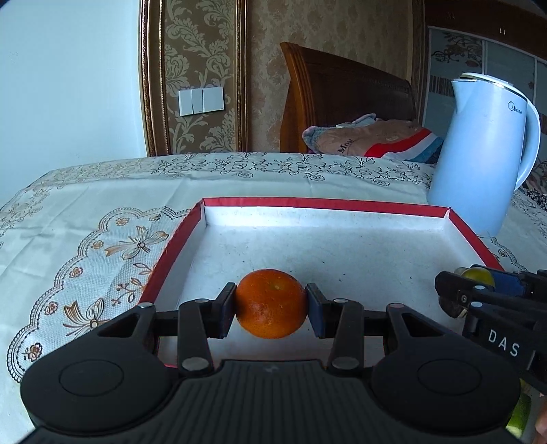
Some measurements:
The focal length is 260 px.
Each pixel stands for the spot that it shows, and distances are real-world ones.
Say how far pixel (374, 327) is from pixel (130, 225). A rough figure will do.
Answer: Approximately 0.30 metres.
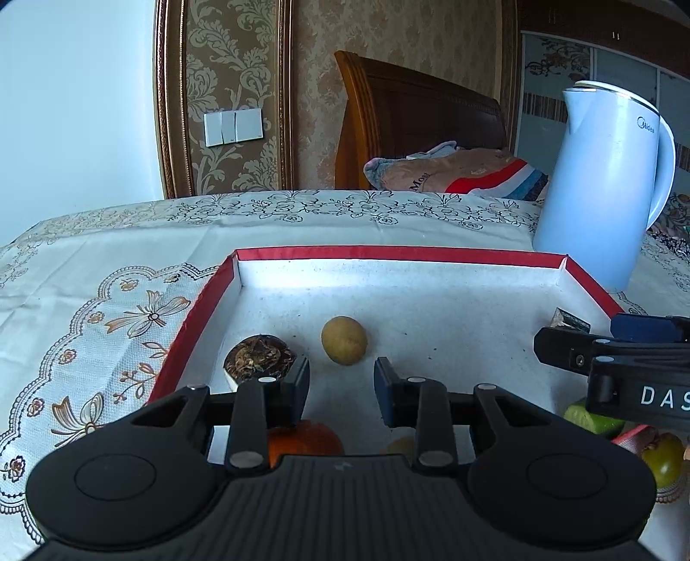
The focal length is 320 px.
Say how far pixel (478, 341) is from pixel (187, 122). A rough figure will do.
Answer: Approximately 0.78 metres.
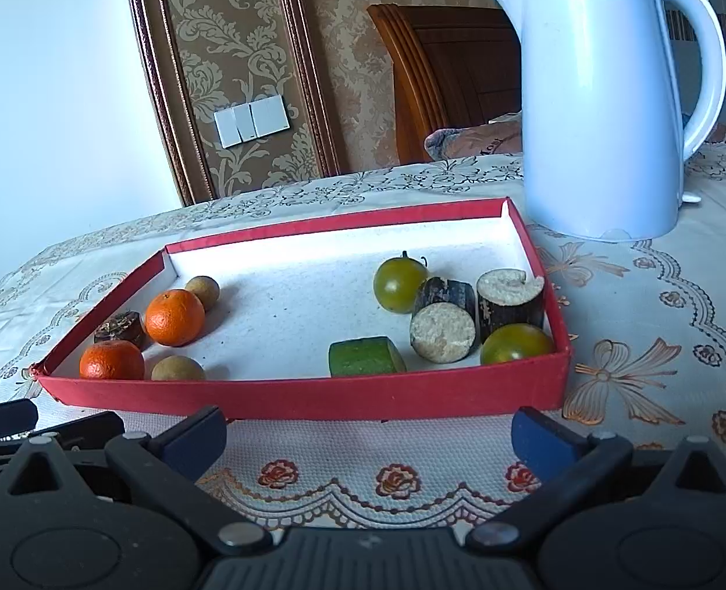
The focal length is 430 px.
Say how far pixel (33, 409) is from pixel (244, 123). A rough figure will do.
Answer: Approximately 0.89 metres.
